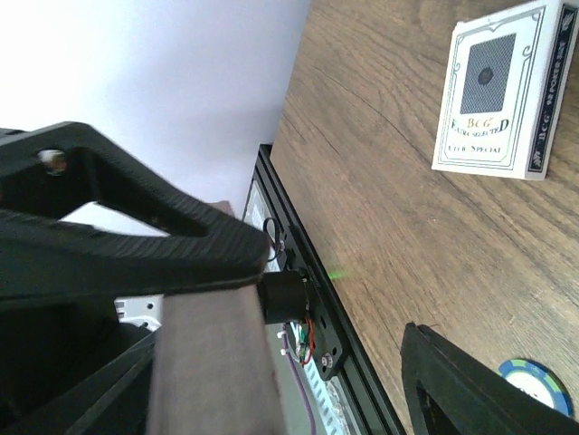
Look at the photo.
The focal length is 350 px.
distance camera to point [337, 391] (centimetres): 38
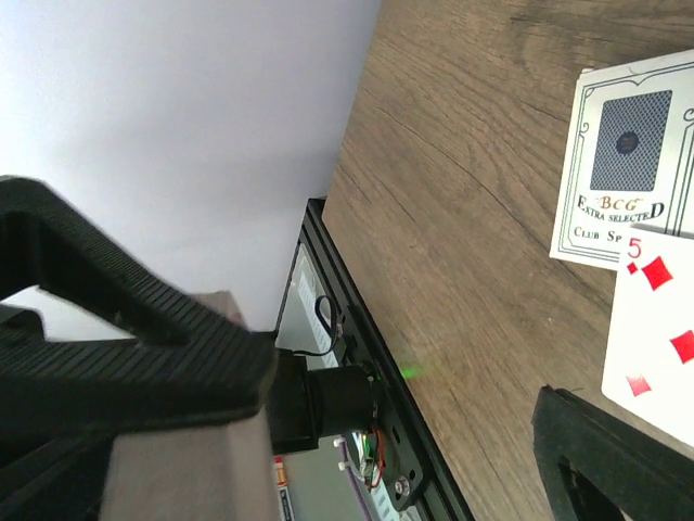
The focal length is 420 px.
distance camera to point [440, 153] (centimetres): 33
